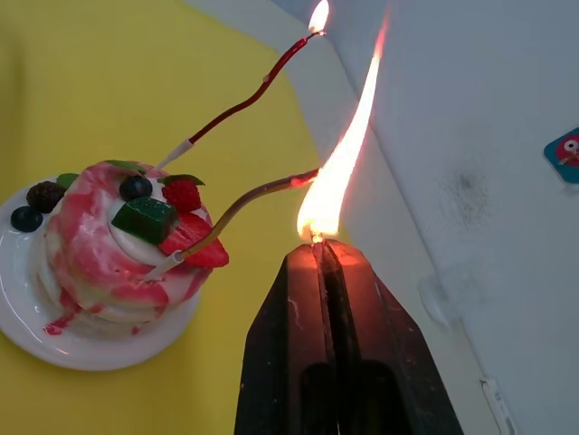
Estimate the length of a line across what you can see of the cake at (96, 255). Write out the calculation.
Actual size: about 9.2 cm
Endpoints: (34, 277), (209, 216)
Size in the image = sqrt((209 - 34)^2 + (277 - 216)^2) = 185 px
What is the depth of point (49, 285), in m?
0.169
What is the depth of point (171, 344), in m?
0.238
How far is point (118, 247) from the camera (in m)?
0.160
